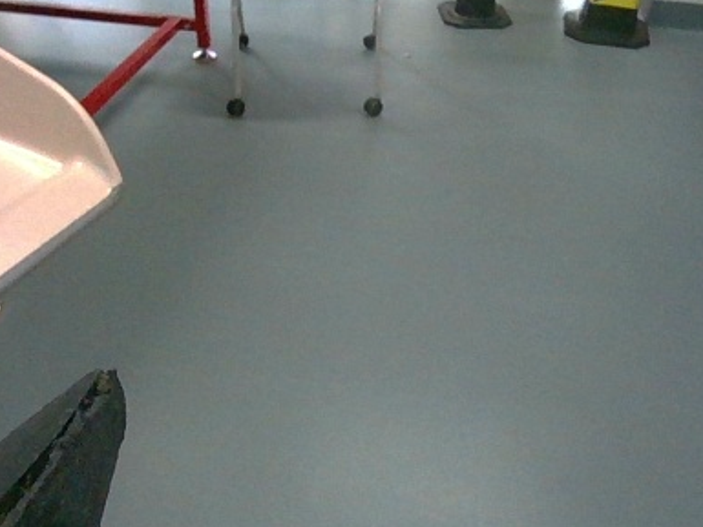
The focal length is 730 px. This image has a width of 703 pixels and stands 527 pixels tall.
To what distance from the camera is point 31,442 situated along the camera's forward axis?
85 mm

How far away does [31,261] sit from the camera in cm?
26.1

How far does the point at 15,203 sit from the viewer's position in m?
0.266

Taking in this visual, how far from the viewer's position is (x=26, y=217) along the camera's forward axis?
10.29 inches

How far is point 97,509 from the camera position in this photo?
9.4 centimetres
